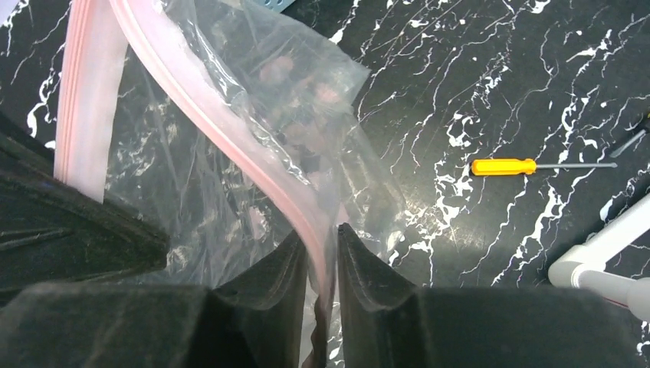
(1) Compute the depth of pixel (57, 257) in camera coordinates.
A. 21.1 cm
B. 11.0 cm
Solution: B
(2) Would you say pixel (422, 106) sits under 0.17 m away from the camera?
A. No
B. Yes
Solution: A
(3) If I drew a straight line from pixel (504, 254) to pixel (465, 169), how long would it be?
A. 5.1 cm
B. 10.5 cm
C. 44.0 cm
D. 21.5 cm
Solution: B
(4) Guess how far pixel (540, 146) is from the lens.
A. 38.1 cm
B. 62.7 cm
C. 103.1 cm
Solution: A
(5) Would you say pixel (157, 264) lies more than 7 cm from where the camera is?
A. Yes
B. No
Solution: A
